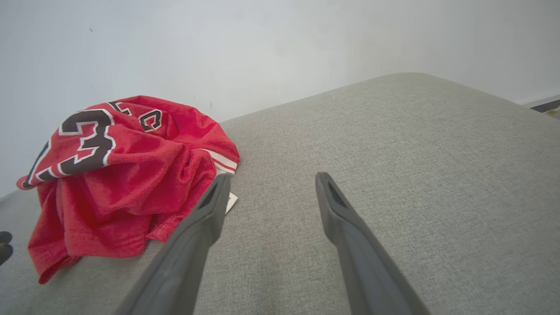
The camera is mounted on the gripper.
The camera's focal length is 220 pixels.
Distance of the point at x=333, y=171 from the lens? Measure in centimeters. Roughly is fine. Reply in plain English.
The camera sees the point at x=333, y=171 at a depth of 23cm.
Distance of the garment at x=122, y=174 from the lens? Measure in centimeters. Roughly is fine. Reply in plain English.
The camera sees the garment at x=122, y=174 at a depth of 18cm.
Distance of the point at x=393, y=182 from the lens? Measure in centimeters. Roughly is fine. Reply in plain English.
The camera sees the point at x=393, y=182 at a depth of 20cm.
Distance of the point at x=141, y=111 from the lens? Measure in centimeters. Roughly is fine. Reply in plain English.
The camera sees the point at x=141, y=111 at a depth of 24cm.
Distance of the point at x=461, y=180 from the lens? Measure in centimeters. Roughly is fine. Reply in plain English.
The camera sees the point at x=461, y=180 at a depth of 18cm.
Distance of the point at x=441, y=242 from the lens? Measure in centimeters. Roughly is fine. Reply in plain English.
The camera sees the point at x=441, y=242 at a depth of 15cm.
